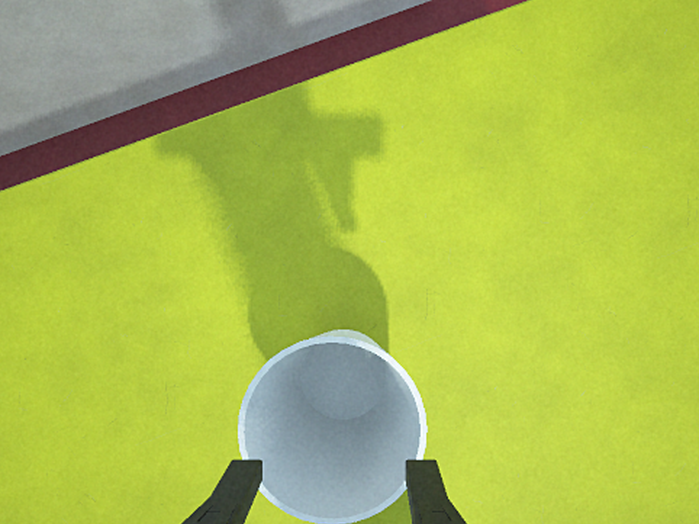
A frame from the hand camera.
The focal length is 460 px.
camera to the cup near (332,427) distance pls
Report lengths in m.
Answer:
About 0.303 meters.
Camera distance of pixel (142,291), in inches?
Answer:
About 12.6 inches.
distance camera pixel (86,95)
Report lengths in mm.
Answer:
About 843 millimeters.
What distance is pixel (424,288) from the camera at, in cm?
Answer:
About 31.2 centimeters.
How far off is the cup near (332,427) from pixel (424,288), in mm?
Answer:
About 110 millimeters.
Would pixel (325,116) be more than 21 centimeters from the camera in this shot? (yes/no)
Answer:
Yes.
